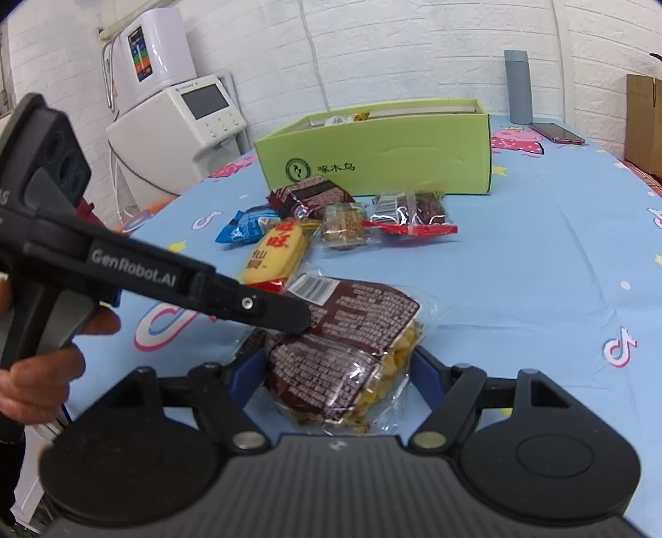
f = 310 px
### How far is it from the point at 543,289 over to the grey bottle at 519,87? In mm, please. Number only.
611

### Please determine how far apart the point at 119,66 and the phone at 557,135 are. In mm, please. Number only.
1204

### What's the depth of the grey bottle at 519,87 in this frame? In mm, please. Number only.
518

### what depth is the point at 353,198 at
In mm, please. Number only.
334

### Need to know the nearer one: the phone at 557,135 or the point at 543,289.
point at 543,289

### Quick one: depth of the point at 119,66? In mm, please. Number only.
612

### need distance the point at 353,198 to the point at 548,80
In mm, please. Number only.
695

